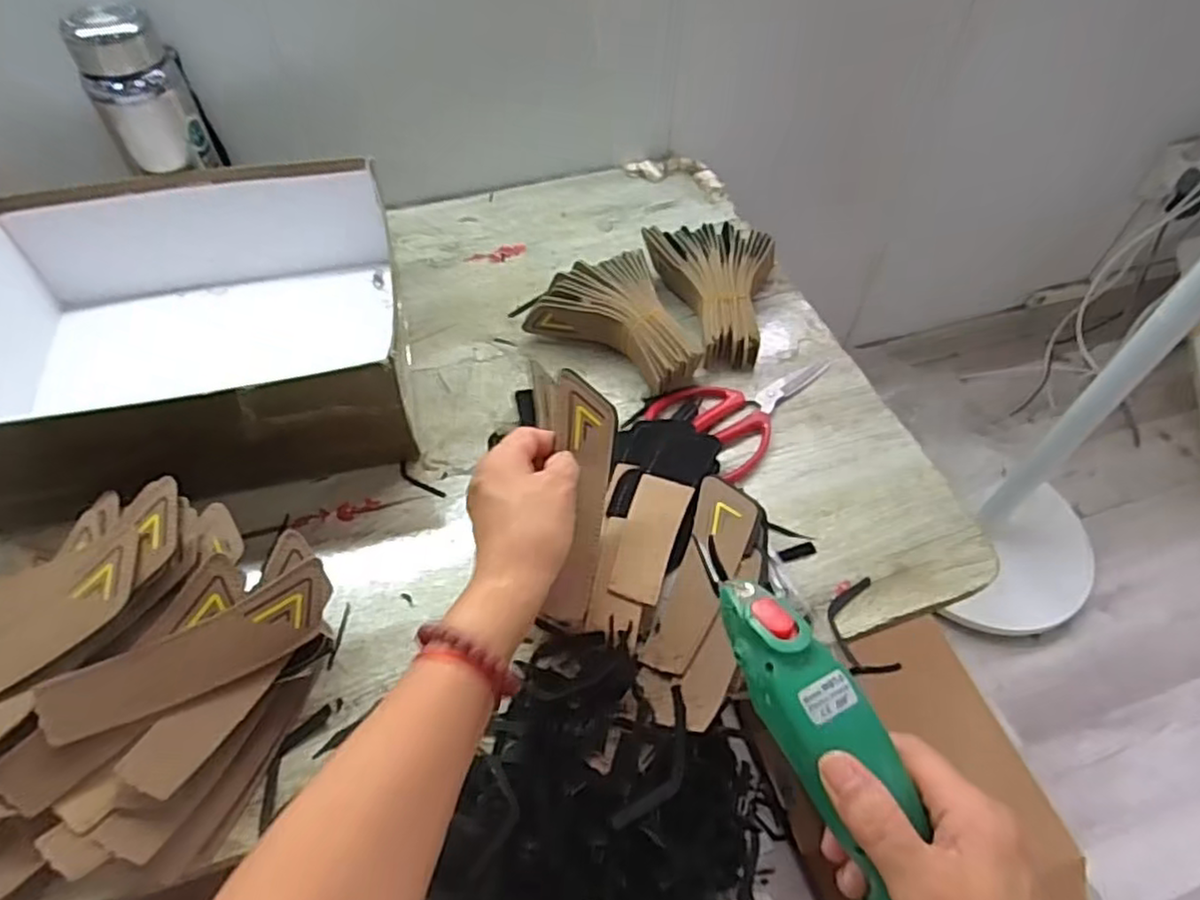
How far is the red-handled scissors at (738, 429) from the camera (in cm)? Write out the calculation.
Edge pixels: (818, 363), (734, 484)
Actual size across the line of sight: about 13.0 cm
Apparent size = sqrt((818 - 734)^2 + (484 - 363)^2) = 147 px
Focal length: about 690 px
Distance = focal length * actual size / apparent size = 690 * 13.0 / 147 = 61.0 cm
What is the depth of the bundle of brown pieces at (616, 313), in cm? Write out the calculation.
Edge pixels: (531, 299), (693, 381)
Actual size across the line of sight: about 16.8 cm
Apparent size = sqrt((693 - 531)^2 + (381 - 299)^2) = 182 px
Distance = focal length * actual size / apparent size = 690 * 16.8 / 182 = 63.7 cm
